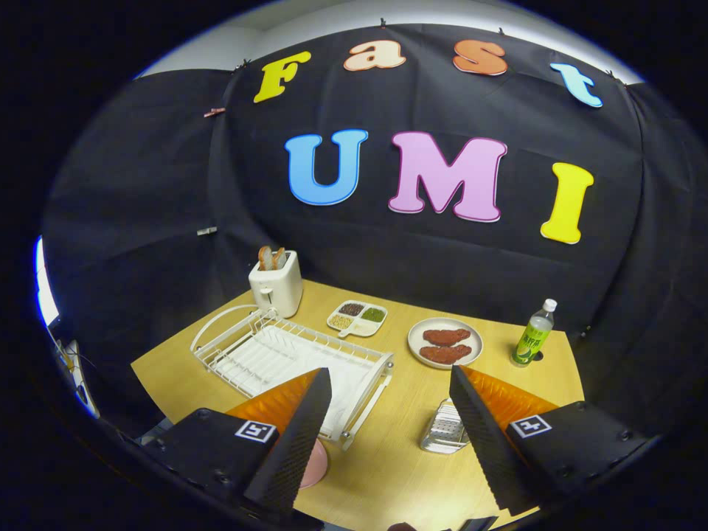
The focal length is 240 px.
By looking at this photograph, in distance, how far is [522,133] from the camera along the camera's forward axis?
0.493 meters

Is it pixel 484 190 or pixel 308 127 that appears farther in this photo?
pixel 308 127

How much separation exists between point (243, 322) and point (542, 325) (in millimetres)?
745

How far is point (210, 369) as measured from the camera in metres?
0.458

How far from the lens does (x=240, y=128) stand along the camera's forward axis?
0.837 metres

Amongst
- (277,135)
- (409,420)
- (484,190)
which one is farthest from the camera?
(277,135)

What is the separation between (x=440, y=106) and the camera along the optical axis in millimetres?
557

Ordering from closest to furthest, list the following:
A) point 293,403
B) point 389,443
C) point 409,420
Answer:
point 293,403 → point 389,443 → point 409,420

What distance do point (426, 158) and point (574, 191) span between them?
50.1 centimetres

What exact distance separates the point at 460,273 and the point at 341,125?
2.355ft

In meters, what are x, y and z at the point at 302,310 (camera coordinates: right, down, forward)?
(-0.173, 0.164, 0.766)

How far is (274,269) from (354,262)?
30.8 cm

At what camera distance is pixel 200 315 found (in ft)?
3.246

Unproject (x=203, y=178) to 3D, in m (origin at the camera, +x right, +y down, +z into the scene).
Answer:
(-0.685, -0.437, 0.852)

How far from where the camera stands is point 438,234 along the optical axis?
73.7 cm

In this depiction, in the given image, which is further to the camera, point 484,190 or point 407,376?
point 484,190

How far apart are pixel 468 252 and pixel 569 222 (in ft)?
1.254

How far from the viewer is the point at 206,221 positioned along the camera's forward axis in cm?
95.1

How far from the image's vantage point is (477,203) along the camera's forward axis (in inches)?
25.50

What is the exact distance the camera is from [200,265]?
3.201 ft

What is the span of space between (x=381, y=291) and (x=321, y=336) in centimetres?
42.1

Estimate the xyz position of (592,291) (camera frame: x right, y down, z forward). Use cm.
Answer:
(87.8, 10.2, 56.4)

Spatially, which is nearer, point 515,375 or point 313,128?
point 515,375
